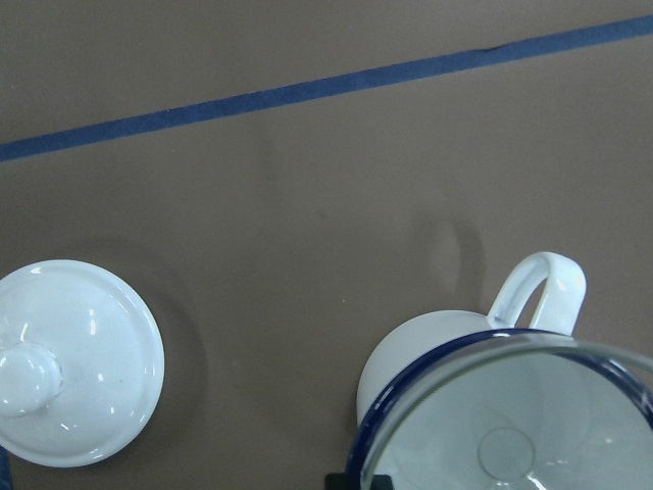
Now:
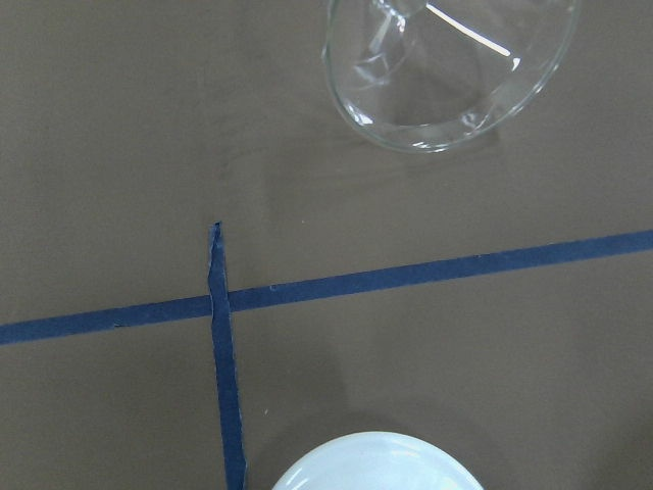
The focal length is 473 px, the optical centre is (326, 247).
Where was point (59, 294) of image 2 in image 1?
out of view
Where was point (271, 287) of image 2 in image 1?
out of view
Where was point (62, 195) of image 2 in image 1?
out of view
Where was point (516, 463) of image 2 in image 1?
[193, 286]
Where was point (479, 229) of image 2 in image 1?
[168, 85]
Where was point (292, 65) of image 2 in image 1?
out of view
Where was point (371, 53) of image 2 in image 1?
out of view
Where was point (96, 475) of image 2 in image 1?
out of view
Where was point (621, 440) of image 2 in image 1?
[283, 265]
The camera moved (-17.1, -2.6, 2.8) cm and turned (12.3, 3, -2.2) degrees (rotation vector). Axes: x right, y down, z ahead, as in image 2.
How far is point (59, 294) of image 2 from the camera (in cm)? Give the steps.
Same point in image 1: out of view, so can't triangulate
Depth ≈ 22.8 cm
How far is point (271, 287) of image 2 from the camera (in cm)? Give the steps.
Same point in image 1: out of view, so can't triangulate
Depth ≈ 22.7 cm
